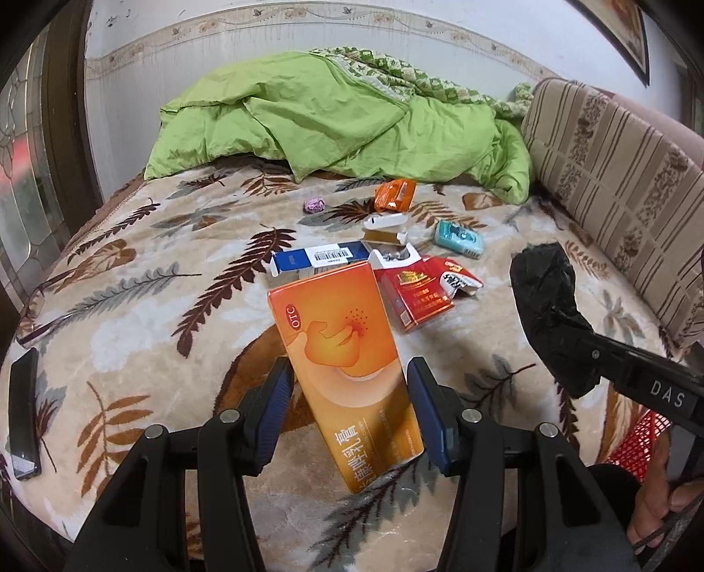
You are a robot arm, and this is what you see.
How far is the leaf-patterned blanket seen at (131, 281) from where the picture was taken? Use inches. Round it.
Around 11 inches.

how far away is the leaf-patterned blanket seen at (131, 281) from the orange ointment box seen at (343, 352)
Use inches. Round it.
roughly 13 inches

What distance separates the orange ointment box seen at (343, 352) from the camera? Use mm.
Roughly 108 millimetres.

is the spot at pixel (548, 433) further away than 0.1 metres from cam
no

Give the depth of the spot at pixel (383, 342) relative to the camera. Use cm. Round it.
About 11 centimetres.

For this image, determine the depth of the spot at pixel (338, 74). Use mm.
The camera is 519 millimetres from the spot at pixel (338, 74).

